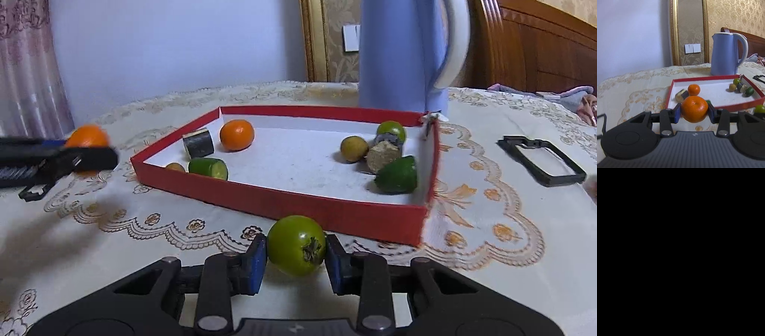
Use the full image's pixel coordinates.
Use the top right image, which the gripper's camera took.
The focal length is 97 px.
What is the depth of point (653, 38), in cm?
82.1
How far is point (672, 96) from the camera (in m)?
0.337
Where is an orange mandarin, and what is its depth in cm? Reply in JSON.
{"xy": [694, 109], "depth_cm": 12.7}
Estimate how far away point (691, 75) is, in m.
0.517
